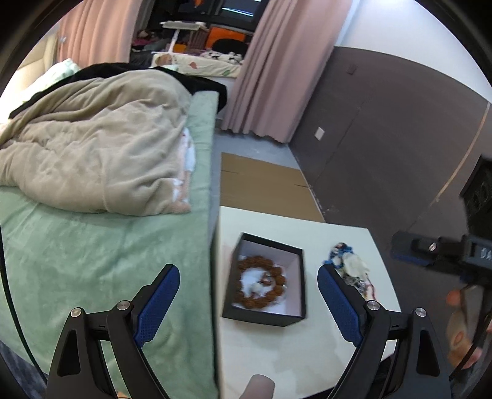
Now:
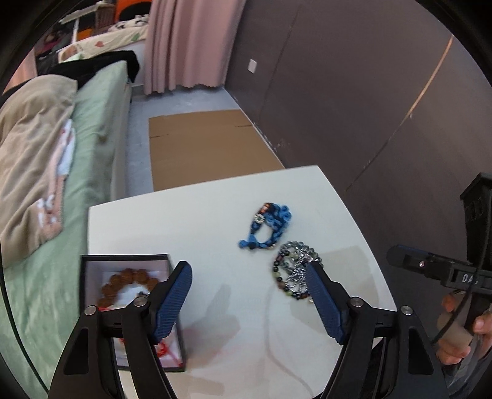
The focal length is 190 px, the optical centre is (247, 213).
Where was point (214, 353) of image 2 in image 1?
[302, 326]
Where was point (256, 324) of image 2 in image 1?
[328, 313]
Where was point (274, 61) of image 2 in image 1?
[340, 134]
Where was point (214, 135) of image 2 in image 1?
[276, 186]
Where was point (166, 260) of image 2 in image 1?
[299, 254]
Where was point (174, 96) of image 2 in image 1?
[245, 140]
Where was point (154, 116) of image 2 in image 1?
[227, 152]
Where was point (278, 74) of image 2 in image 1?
[341, 148]
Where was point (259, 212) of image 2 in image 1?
[336, 246]
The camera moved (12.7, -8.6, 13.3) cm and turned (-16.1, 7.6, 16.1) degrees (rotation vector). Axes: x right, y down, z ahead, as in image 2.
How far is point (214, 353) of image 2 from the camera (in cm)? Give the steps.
Same point in image 1: (302, 326)
Lens distortion: too large to triangulate
Depth by eye ≈ 17.4 cm
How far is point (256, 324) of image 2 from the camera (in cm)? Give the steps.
Same point in image 1: (328, 313)
Lens distortion: too large to triangulate
Depth by eye ≈ 20.4 cm
